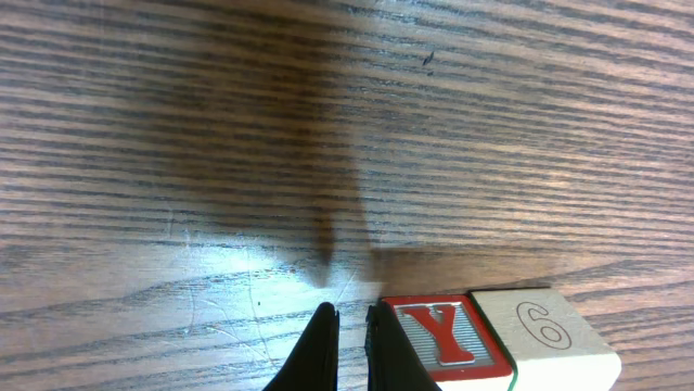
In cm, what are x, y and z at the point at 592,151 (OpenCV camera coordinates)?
(6.6, -1.2, 9.5)

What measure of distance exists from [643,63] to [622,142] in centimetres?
2.0

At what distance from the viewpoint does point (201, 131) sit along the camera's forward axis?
0.079m

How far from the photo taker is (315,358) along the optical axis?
65 millimetres

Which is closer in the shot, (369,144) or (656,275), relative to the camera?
(369,144)

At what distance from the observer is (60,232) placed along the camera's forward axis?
0.086 m

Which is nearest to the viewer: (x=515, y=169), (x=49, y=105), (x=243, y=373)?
(x=49, y=105)

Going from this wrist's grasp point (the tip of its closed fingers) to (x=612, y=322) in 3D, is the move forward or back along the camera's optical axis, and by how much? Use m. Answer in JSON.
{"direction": "forward", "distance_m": 0.034}

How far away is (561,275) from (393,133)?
0.256 feet

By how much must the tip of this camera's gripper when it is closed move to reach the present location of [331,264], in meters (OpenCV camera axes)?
(-0.004, -0.014, 0.005)

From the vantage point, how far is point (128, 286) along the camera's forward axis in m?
0.095

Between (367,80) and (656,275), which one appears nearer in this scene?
(367,80)

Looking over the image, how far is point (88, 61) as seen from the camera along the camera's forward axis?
0.229 ft

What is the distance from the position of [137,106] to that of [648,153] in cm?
13.1

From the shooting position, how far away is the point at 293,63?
0.246 ft

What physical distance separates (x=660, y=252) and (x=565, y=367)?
60 mm

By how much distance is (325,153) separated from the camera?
85 millimetres

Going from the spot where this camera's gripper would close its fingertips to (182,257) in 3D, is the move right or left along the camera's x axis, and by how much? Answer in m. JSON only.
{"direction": "left", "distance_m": 0.043}

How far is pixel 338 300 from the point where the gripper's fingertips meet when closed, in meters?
0.012

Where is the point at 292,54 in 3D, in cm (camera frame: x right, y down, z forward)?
(-1.2, -3.0, 7.4)

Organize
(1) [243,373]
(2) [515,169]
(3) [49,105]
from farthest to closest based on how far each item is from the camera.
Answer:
(1) [243,373] → (2) [515,169] → (3) [49,105]

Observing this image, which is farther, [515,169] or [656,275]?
[656,275]

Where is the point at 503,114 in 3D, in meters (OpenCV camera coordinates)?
(0.038, -0.020, 0.087)

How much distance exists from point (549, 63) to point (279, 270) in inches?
3.41

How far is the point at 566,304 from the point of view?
10.9 cm

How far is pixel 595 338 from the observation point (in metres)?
0.098

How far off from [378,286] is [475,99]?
0.194 ft
